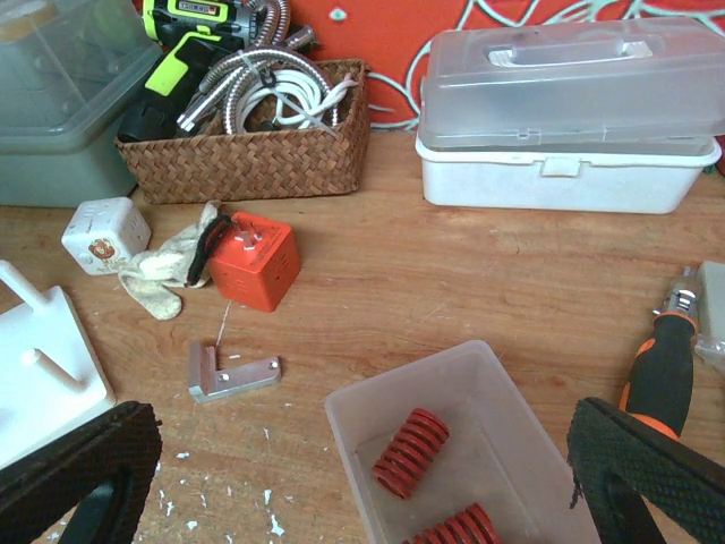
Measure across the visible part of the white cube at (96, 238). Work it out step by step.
Real size ≈ 7.7 cm
Endpoints: (72, 257), (138, 208)
Size in the image = √((138 - 72)² + (257 - 208)²) = 82 px
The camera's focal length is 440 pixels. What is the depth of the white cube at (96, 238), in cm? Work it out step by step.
Distance from the camera = focal length × real size / size in the image = 440 × 7.7 / 82 = 41.3 cm
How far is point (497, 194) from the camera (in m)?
0.444
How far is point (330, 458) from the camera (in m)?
0.309
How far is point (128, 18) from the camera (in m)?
0.504
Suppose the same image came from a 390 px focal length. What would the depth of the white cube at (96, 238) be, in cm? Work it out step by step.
Distance from the camera = focal length × real size / size in the image = 390 × 7.7 / 82 = 36.6 cm
